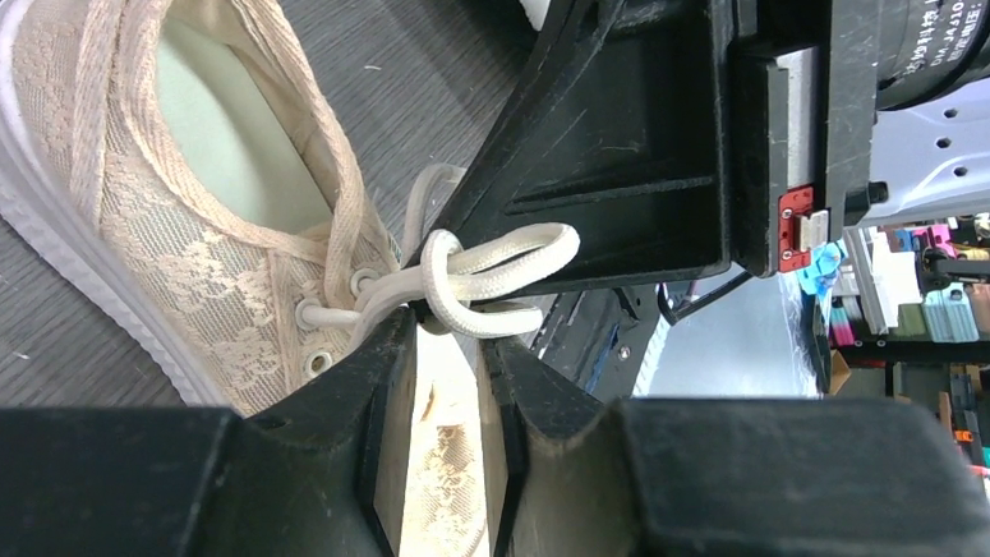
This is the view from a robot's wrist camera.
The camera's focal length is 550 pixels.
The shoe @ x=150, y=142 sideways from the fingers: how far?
0.062 m left.
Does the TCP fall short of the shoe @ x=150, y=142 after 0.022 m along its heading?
No.
